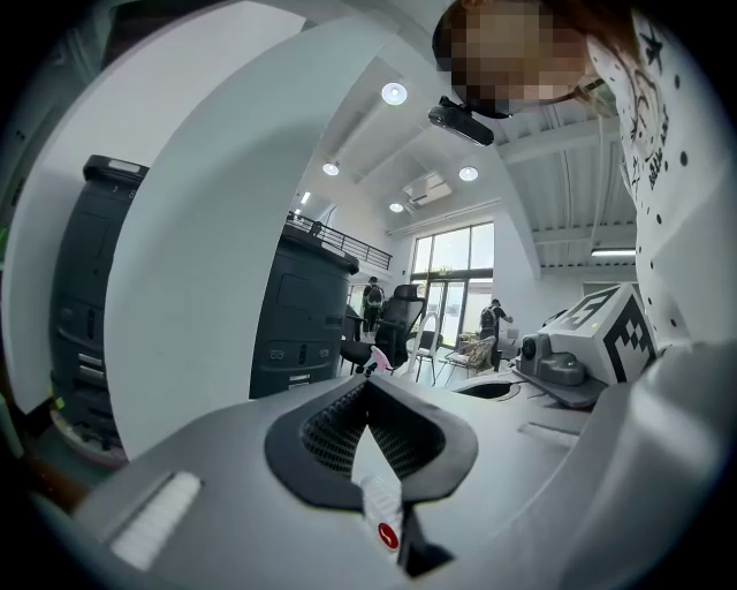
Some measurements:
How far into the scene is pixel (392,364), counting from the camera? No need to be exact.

4 feet

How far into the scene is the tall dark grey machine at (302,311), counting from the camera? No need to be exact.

2 feet

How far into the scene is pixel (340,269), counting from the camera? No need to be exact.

3 feet

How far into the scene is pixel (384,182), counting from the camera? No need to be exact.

18 feet

